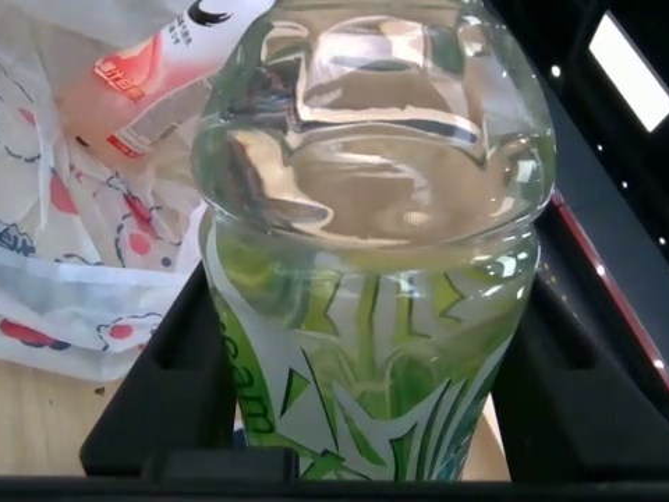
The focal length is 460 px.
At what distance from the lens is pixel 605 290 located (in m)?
1.74

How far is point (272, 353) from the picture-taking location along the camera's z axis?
0.08 metres

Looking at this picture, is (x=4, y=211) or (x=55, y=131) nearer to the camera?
(x=4, y=211)

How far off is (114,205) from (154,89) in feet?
0.27

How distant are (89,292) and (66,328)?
0.084ft

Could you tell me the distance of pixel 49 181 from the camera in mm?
256

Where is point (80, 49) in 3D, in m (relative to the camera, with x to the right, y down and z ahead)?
(-0.186, -0.148, 0.329)

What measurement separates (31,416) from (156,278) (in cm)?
8.2

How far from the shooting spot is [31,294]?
19.8 centimetres

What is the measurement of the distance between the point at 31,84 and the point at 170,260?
0.14 metres

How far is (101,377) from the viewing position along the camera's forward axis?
21.3 centimetres

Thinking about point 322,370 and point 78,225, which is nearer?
point 322,370

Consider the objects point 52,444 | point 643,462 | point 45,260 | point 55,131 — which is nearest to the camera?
point 643,462

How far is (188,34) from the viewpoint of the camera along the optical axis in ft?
0.92

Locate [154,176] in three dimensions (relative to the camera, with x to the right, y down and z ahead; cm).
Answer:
(-14.4, -6.0, 36.1)

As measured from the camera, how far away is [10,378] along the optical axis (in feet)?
0.61

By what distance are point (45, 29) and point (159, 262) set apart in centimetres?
17.5

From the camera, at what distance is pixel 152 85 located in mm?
289

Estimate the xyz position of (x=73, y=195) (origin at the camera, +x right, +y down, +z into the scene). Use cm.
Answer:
(-15.7, -3.3, 27.1)

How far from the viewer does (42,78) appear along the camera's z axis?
300 millimetres

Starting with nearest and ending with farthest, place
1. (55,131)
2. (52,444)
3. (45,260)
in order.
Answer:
(52,444) → (45,260) → (55,131)

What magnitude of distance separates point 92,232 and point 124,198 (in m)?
0.06

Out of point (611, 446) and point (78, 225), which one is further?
point (78, 225)
